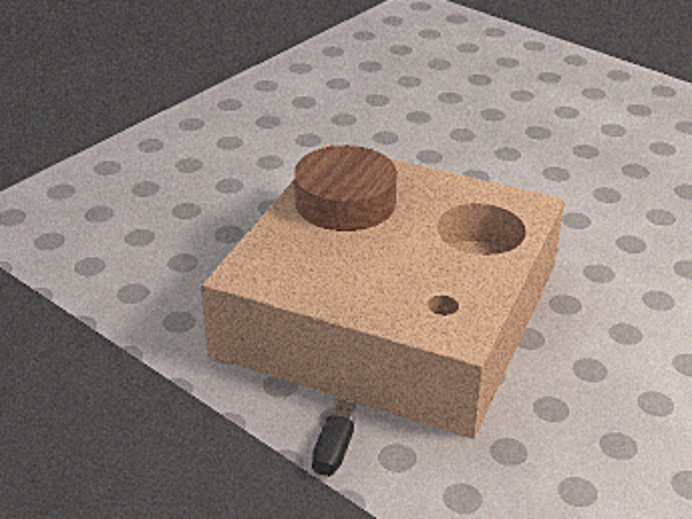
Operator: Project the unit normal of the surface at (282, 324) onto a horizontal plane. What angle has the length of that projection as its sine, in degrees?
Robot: 90°
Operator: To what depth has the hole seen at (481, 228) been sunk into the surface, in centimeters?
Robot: 2.4cm
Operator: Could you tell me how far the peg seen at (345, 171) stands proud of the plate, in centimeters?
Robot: 1.9cm
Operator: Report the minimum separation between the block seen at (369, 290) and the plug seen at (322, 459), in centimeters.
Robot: 0.9cm
